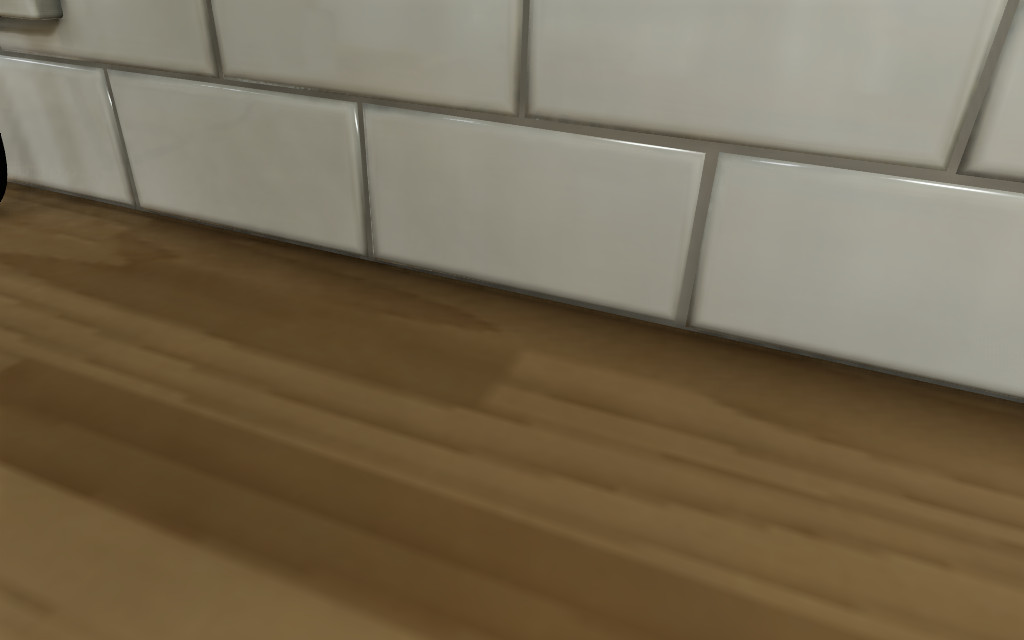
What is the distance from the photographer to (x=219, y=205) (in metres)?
0.353

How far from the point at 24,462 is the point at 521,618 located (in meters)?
0.155

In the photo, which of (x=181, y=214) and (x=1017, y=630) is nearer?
(x=1017, y=630)

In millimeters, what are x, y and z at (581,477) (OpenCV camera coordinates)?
(21, 47, 204)

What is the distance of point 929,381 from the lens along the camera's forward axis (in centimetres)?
25.5

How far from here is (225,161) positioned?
1.109ft

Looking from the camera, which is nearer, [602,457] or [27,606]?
[27,606]

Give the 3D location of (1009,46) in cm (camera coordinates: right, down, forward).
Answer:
(14.8, -8.1, 20.1)

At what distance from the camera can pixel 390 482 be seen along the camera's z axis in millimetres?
199

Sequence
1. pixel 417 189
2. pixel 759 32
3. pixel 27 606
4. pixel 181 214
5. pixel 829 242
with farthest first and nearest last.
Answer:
pixel 181 214, pixel 417 189, pixel 829 242, pixel 759 32, pixel 27 606

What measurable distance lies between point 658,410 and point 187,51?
0.269 meters

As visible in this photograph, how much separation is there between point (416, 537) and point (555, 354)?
103mm

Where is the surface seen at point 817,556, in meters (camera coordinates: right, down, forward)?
(0.081, 0.063, 0.180)

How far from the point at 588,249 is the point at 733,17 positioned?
0.101 metres

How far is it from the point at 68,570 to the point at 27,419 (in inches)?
2.94

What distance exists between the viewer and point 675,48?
0.236m

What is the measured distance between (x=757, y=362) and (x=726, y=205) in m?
0.062

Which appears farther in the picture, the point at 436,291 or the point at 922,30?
the point at 436,291

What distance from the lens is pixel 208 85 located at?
0.323m

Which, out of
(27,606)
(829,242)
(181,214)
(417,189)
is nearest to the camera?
(27,606)

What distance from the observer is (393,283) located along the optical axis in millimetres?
313

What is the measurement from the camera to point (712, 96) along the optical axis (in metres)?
0.238

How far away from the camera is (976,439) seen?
0.226 meters
